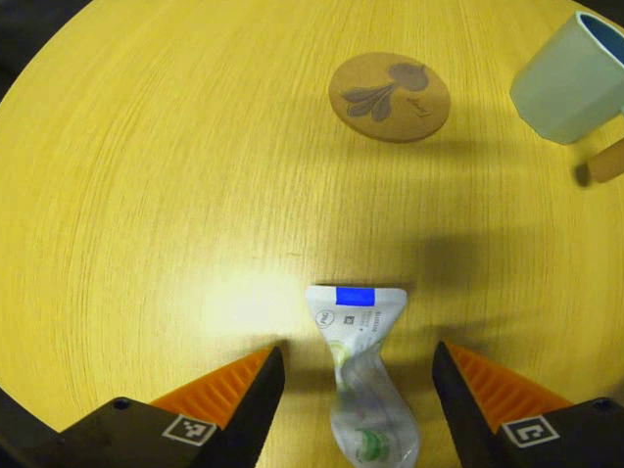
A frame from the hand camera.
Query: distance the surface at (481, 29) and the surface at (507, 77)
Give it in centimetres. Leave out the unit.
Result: 7.6
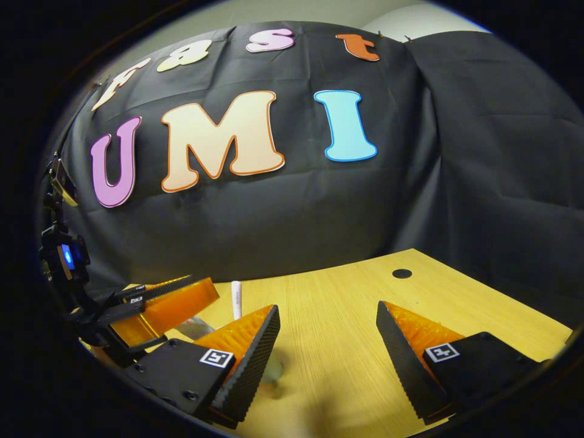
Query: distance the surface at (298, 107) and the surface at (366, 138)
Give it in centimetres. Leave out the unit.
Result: 22.8
